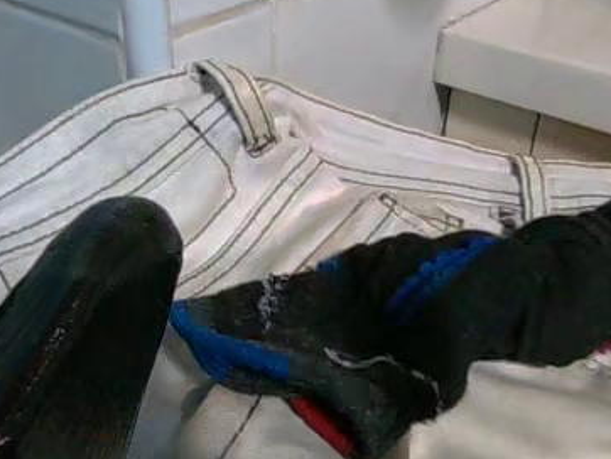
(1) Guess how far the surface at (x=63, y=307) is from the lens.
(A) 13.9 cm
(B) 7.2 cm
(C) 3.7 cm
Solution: B
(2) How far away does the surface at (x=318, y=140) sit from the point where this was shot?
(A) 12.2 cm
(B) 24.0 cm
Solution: B
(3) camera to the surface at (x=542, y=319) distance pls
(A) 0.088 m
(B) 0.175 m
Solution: B
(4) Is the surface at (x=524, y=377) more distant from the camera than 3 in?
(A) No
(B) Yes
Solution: B
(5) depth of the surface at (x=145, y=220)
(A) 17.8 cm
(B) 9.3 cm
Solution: B
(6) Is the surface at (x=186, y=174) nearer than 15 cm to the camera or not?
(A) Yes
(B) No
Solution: B
